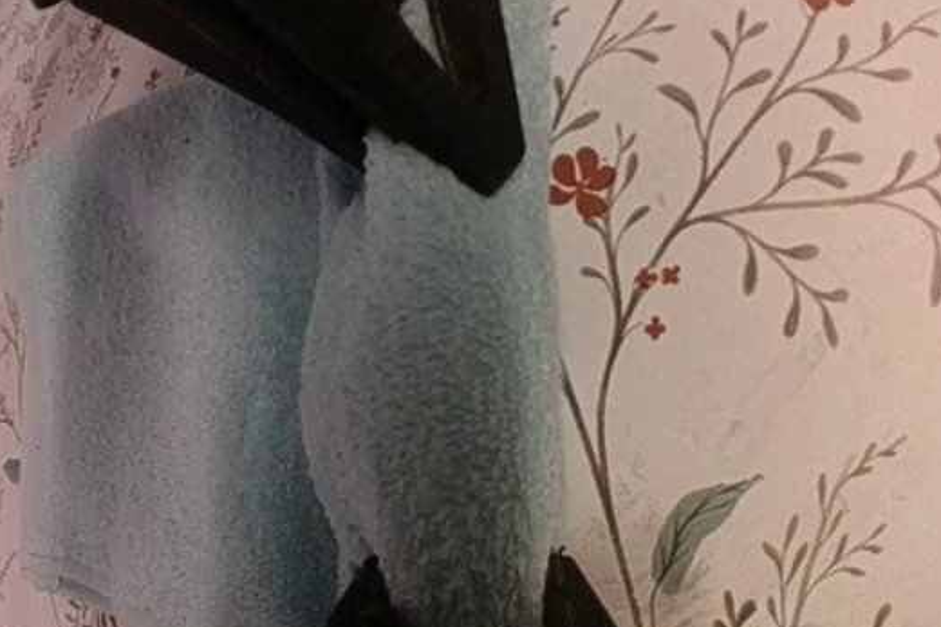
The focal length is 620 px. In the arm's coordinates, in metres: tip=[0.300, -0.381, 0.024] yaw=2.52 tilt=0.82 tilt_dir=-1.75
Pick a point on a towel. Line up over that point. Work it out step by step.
Towel: pixel (291, 367)
Going straight down, the gripper lands at: (471, 580)
Error right in the image ≈ -0.047 m
Error up in the image ≈ 0.039 m
Image right, in the arm's axes = (cos(yaw), sin(yaw)) = (cos(2.52), sin(2.52)) = (-0.813, 0.582)
Image up, in the arm's axes = (-sin(yaw), cos(yaw)) = (-0.582, -0.813)
Move = error right × image right + error up × image up = -0.047 × (-0.813, 0.582) + 0.039 × (-0.582, -0.813) = (0.016, -0.059) m
New position = tip + move = (0.300, -0.381) + (0.016, -0.059) = (0.316, -0.440) m
Length of the move = √(0.016² + (-0.059)²) = 0.061 m
Lined up before the move (within 0.02 m)? 0.061 ≥ 0.02, so no
